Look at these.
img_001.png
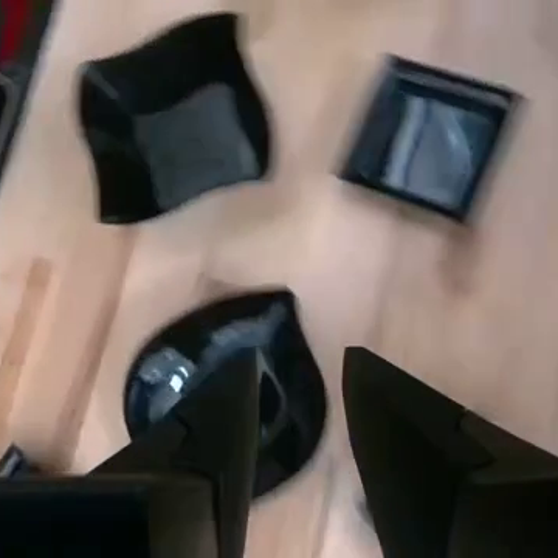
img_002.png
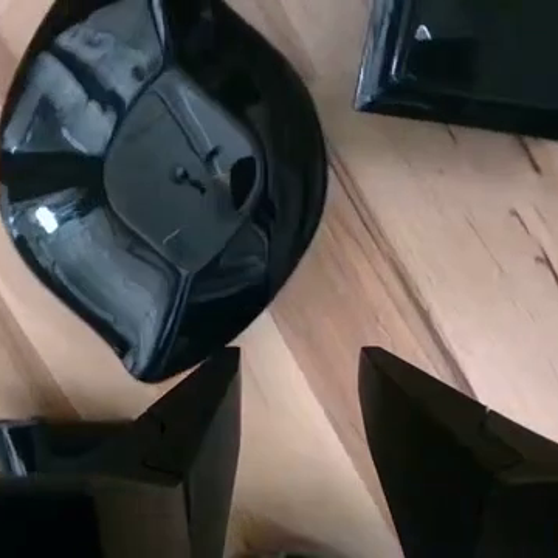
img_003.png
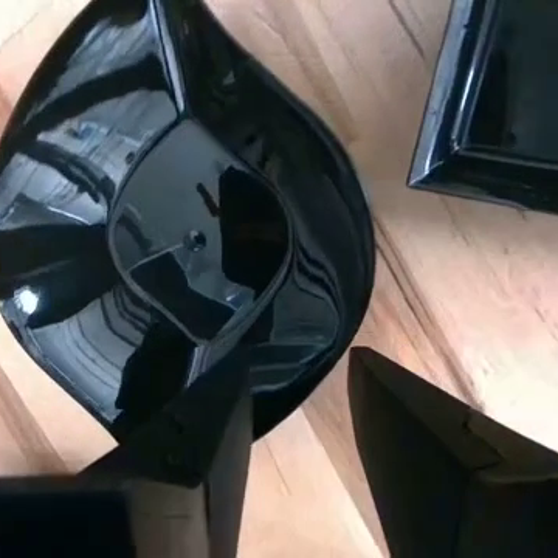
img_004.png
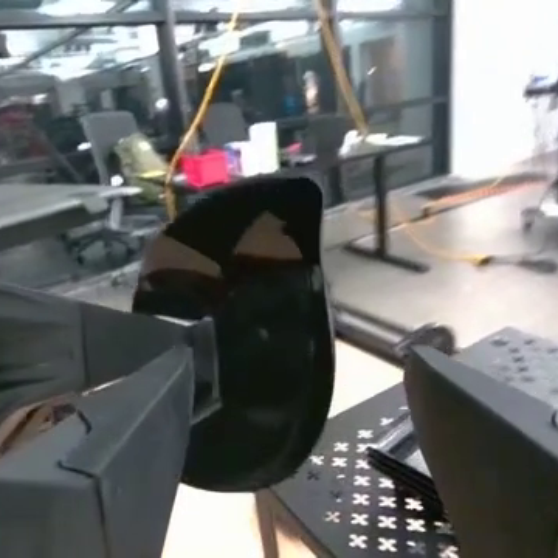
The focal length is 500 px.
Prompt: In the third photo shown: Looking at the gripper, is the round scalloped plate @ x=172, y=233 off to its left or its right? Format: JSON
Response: {"estimate": "left"}

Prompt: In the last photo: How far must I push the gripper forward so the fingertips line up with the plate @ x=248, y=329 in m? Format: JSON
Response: {"estimate_m": 0.042}

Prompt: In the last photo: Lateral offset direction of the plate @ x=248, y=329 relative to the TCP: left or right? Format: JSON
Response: {"estimate": "left"}

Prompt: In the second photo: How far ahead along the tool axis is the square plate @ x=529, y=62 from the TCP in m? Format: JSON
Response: {"estimate_m": 0.025}

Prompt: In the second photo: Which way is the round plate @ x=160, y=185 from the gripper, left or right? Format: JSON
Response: {"estimate": "left"}

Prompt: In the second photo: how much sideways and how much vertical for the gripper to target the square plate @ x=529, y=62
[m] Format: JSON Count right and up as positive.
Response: {"right_m": 0.050, "up_m": 0.062}

